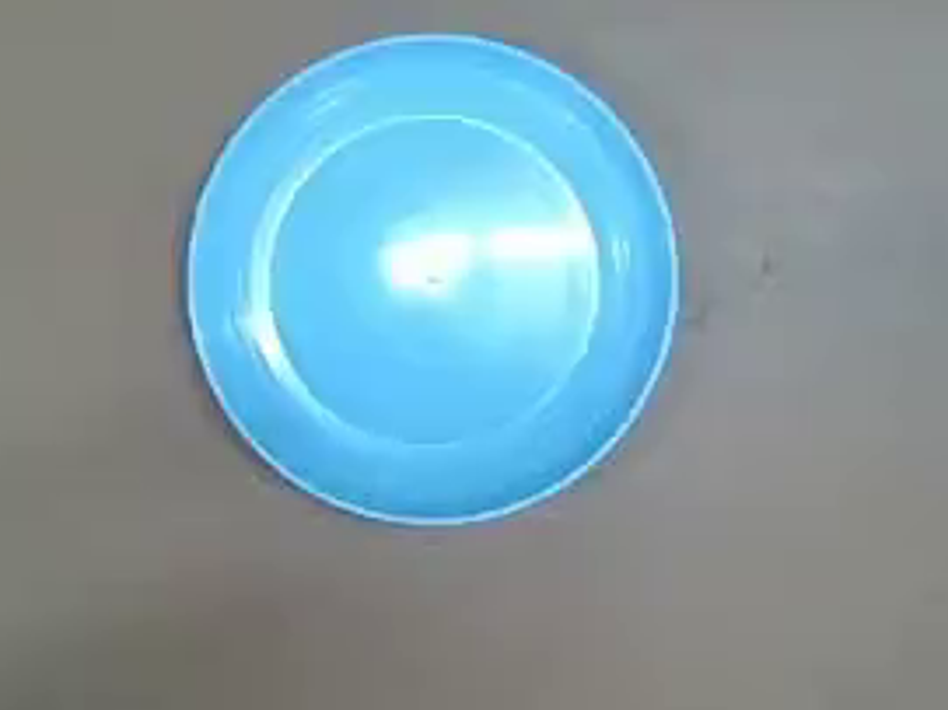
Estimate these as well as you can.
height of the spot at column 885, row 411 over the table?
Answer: 0 millimeters
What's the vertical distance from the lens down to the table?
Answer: 571 millimeters
